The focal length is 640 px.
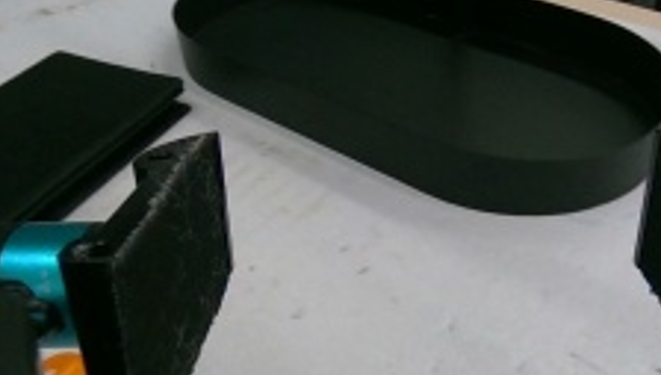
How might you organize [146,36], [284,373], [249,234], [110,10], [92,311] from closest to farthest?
[92,311] → [284,373] → [249,234] → [146,36] → [110,10]

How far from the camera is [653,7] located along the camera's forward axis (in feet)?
5.13

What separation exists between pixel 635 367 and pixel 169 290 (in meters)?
0.18

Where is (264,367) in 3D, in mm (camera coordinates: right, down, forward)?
(-22, 62, 219)

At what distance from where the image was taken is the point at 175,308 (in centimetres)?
9.0

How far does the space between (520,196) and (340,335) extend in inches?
3.81

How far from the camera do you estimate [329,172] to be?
0.30 m

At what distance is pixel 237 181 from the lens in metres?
0.30

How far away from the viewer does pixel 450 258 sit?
25.3 centimetres

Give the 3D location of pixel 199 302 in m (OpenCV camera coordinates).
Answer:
(-0.020, 0.018, 0.098)

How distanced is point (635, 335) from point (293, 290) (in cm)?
12.6

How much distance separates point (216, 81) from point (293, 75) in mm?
46

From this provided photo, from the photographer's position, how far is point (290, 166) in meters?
0.31

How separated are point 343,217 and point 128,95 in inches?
5.40

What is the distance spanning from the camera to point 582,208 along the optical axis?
0.27m

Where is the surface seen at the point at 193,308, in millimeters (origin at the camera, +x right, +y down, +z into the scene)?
(-20, 18, 97)

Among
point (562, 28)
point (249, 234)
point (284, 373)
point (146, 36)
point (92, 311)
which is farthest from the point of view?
point (146, 36)

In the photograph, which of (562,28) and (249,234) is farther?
(562,28)

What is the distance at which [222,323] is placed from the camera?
0.776 ft

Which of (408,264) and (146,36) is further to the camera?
(146,36)

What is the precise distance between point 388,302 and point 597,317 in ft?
0.25

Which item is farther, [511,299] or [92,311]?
[511,299]

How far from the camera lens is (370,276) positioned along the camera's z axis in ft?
0.82
